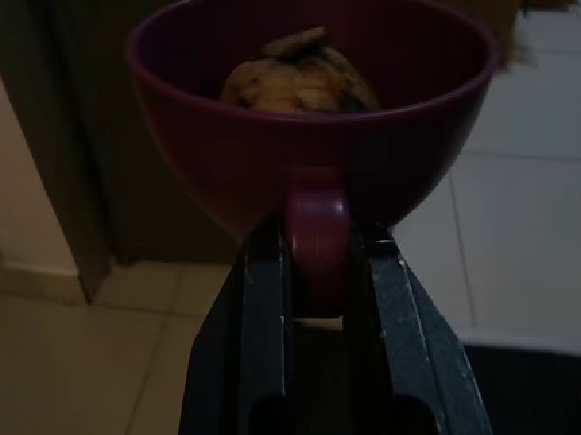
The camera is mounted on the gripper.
I'd like the distance from the camera to the spot at (34, 199). Report lengths in inches. Roughly is fine.
Answer:
34
Tell me the distance between the camera and the spot at (101, 148). Report lengths in inches. Roughly is fine.
Answer:
35
How far does the spot at (61, 170) lie from the point of view of this shot (inches)? Roughly is fine.
Answer:
34
So how far away from us is the spot at (387, 2) in this picture (inches)? Roughly is fine.
Answer:
6
If I drew a straight line from the spot at (101, 148) to the spot at (169, 317), how long would it be (inches)? Roughly is fine.
Answer:
13
Calculate the distance from the spot at (387, 2) to the spot at (127, 402). Report lengths in inches. Roughly is fine.
Answer:
35
depth of the spot at (169, 317) relative to the spot at (235, 305), how much more
Report lengths in inches. Roughly is fine.
Answer:
37
